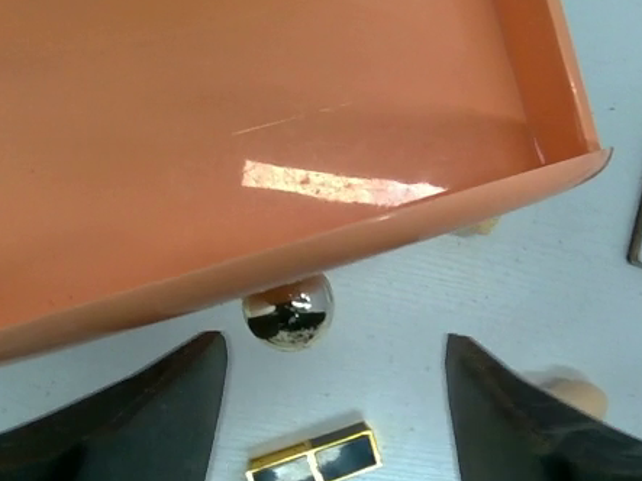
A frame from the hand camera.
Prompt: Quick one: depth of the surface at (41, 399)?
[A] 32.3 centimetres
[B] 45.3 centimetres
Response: A

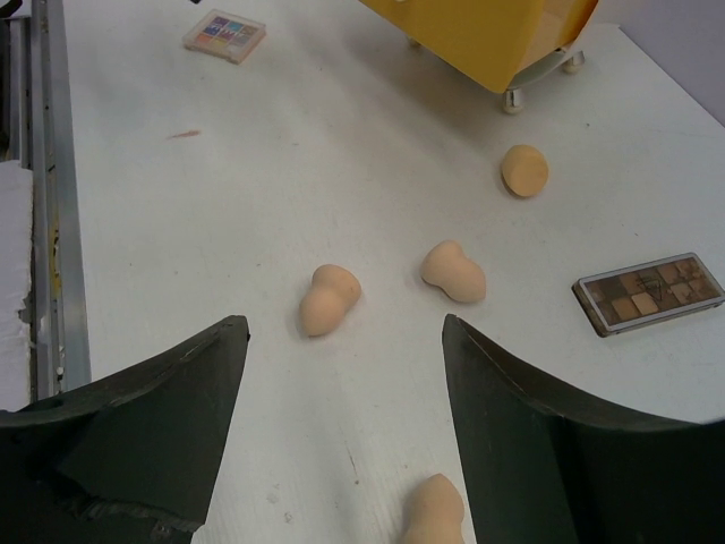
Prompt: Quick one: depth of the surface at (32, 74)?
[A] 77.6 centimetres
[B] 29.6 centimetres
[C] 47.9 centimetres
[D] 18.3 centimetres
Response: C

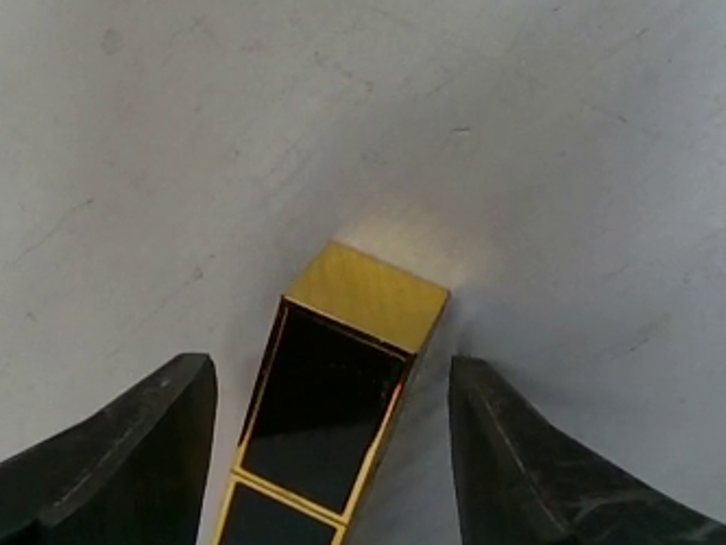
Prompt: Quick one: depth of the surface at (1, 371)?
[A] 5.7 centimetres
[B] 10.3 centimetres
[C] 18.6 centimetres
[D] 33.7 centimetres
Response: C

